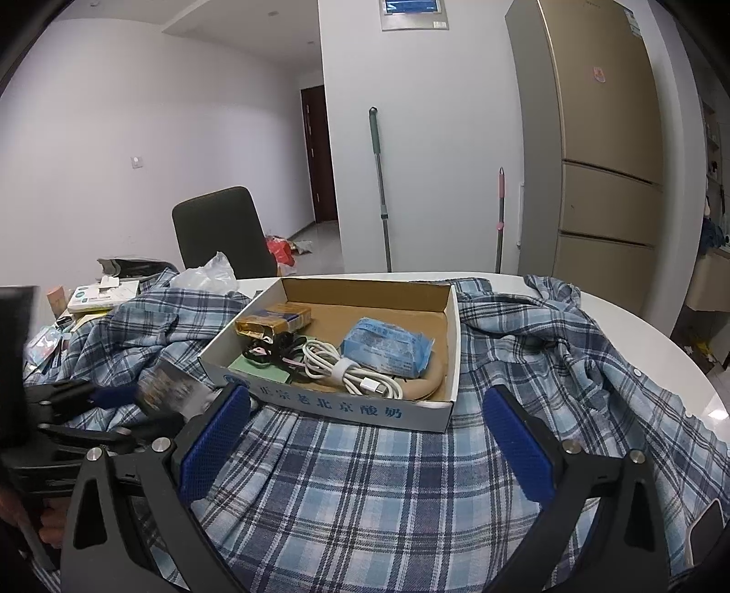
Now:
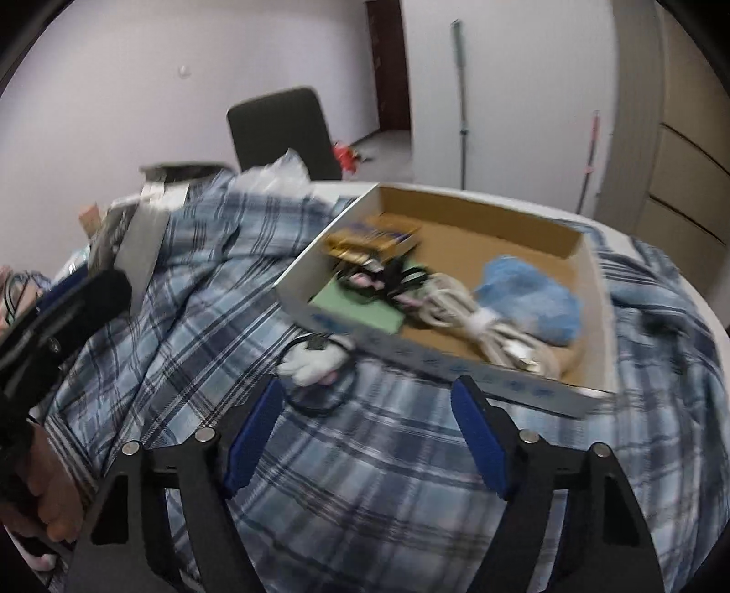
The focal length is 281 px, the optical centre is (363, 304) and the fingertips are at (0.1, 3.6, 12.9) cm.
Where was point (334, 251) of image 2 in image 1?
[242, 331]
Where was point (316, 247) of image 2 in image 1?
[230, 330]
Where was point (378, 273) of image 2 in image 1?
[272, 344]
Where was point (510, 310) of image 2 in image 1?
[367, 357]
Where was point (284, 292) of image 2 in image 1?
[205, 364]
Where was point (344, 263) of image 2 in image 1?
[250, 339]
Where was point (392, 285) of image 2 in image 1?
[284, 352]
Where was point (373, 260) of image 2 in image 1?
[268, 335]
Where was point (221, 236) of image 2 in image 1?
[164, 324]
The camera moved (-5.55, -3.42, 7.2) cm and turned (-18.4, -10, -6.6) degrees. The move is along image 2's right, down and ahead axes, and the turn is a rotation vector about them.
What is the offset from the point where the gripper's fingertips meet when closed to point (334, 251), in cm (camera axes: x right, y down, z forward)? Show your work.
In image 1: (242, 331)
Lens distortion: too large to triangulate
Depth ≈ 23.3 cm
Right of the camera = (x - centre x) · depth / focal length = (334 - 363) · 23.3 / 281 = -2.4 cm
Down from the camera = (y - centre y) · depth / focal length = (251 - 304) · 23.3 / 281 = -4.4 cm
From the fingertips = (right, down, depth) - fingertips = (-2.4, -4.4, 23.3) - (0.1, 3.6, 12.9) = (-2.5, -8.0, 10.4) cm
Between the fingers? no
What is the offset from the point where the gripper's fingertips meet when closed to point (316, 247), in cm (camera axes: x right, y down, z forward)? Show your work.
In image 1: (230, 330)
Lens distortion: too large to triangulate
Depth ≈ 23.3 cm
Right of the camera = (x - centre x) · depth / focal length = (316 - 363) · 23.3 / 281 = -3.9 cm
Down from the camera = (y - centre y) · depth / focal length = (247 - 304) · 23.3 / 281 = -4.7 cm
From the fingertips = (right, down, depth) - fingertips = (-3.9, -4.7, 23.3) - (0.1, 3.6, 12.9) = (-4.0, -8.3, 10.4) cm
Between the fingers? no
